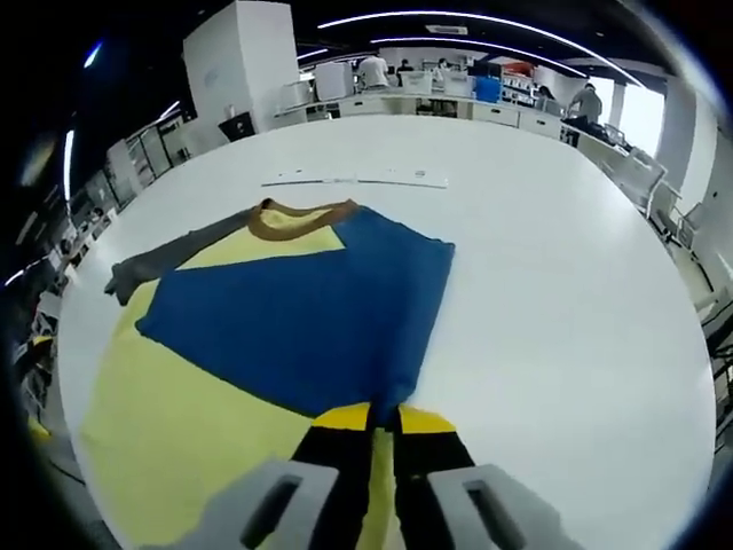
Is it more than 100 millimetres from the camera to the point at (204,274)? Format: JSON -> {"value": true}
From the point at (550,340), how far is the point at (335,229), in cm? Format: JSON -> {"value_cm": 20.9}
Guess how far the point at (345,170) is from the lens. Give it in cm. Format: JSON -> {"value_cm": 34.3}
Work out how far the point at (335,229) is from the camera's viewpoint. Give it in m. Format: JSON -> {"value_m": 0.227}
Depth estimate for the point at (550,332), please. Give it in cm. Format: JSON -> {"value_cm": 14.1}
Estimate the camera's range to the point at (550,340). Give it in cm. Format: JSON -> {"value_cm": 13.7}
